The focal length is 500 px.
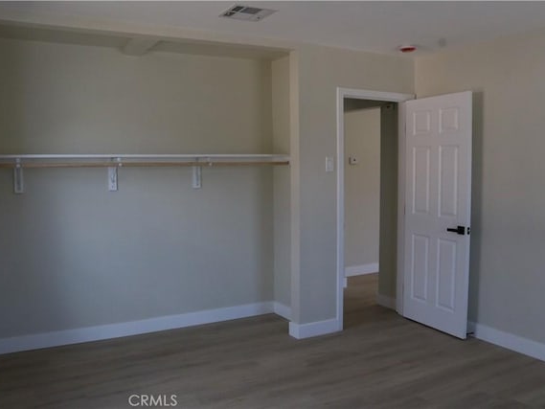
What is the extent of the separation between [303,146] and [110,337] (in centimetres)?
223

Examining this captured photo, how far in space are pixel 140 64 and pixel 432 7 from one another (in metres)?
2.34

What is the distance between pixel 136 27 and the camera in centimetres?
336

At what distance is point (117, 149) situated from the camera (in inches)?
162

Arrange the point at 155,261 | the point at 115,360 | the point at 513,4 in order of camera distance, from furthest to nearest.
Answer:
the point at 155,261 → the point at 115,360 → the point at 513,4

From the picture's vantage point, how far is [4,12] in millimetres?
3015

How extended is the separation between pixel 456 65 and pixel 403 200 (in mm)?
1228

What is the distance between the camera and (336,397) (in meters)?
3.08

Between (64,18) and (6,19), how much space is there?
334 mm

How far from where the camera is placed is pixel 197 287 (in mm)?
4497

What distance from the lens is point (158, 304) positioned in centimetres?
433

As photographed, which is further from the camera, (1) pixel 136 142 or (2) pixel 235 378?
(1) pixel 136 142

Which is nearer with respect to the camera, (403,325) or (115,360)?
(115,360)

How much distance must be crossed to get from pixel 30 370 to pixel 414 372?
2.66 metres

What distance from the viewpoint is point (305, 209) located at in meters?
4.10

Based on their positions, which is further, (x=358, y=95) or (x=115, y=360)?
(x=358, y=95)

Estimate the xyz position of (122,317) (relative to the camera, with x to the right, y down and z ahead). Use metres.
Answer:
(-1.26, 0.95, 4.19)

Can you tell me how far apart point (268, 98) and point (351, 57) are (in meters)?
0.91

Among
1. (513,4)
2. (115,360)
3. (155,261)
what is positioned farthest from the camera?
(155,261)

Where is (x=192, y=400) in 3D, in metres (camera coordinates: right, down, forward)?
(-0.48, 1.18, 3.01)

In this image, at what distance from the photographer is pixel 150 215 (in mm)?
4245

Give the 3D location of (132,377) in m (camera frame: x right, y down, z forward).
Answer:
(-0.94, 1.16, 3.34)

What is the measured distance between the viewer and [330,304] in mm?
4290
